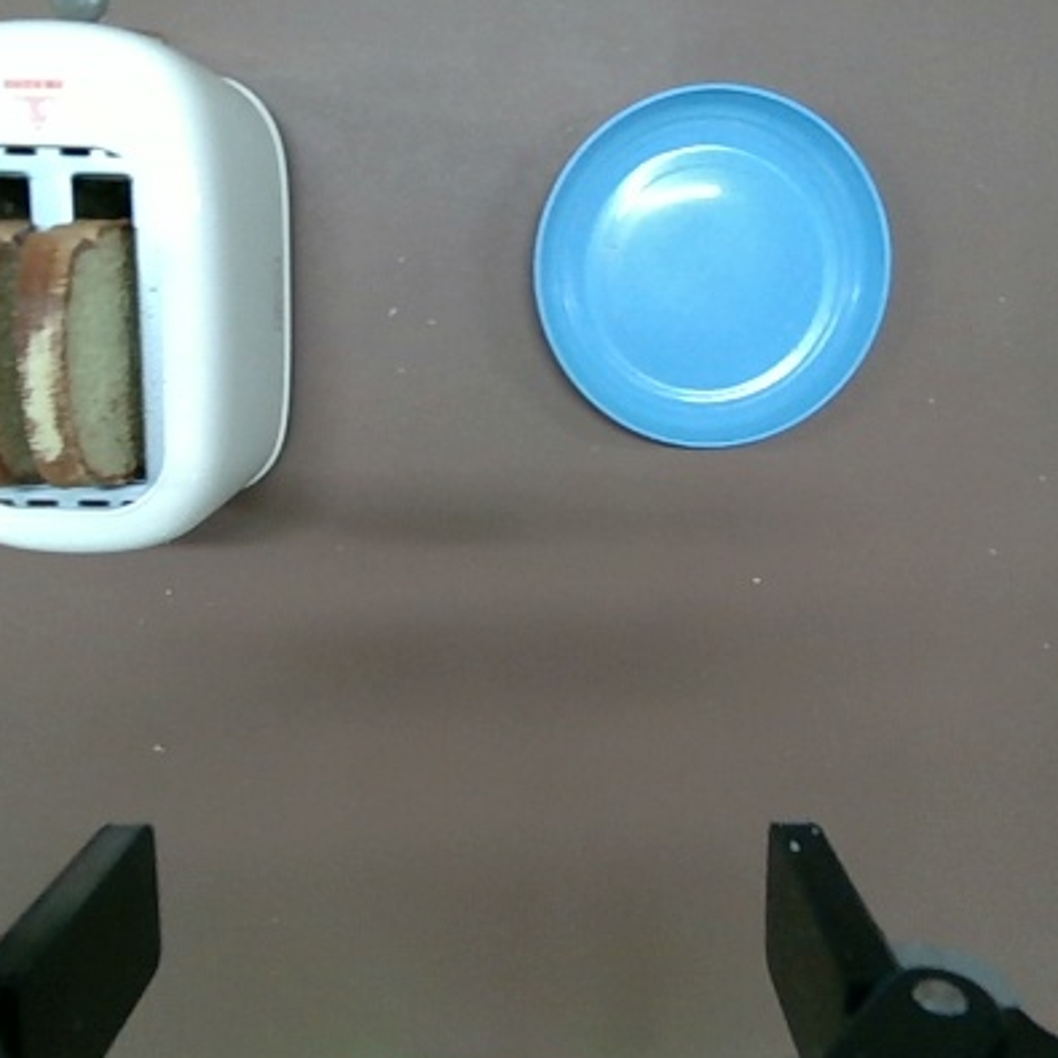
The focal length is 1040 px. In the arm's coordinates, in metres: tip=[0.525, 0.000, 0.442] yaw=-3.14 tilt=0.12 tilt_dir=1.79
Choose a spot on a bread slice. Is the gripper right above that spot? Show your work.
Bread slice: at (79, 360)
Going straight down, the gripper lands at: (492, 399)
Error right in the image ~ -0.153 m
Error up in the image ~ 0.050 m
Image right, in the arm's axes = (cos(yaw), sin(yaw)) = (cos(-3.14), sin(-3.14)) = (-1.000, -0.002)
Image up, in the arm's axes = (-sin(yaw), cos(yaw)) = (0.002, -1.000)
Move = error right * image right + error up * image up = -0.153 * (-1.000, -0.002) + 0.050 * (0.002, -1.000) = (0.153, -0.050) m
New position = tip + move = (0.525, 0.000) + (0.153, -0.050) = (0.678, -0.050) m
Length of the move = sqrt(0.153**2 + (-0.050)**2) = 0.161 m
Lined up (within 0.02 m)? 0.161 >= 0.02, so no
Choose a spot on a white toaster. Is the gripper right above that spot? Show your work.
White toaster: at (49, 121)
Going straight down, the gripper lands at: (492, 399)
Error right in the image ~ -0.173 m
Error up in the image ~ 0.142 m
Image right, in the arm's axes = (cos(yaw), sin(yaw)) = (cos(-3.14), sin(-3.14)) = (-1.000, -0.002)
Image up, in the arm's axes = (-sin(yaw), cos(yaw)) = (0.002, -1.000)
Move = error right * image right + error up * image up = -0.173 * (-1.000, -0.002) + 0.142 * (0.002, -1.000) = (0.173, -0.142) m
New position = tip + move = (0.525, 0.000) + (0.173, -0.142) = (0.698, -0.142) m
Length of the move = sqrt(0.173**2 + (-0.142)**2) = 0.224 m
Lined up (within 0.02 m)? 0.224 >= 0.02, so no
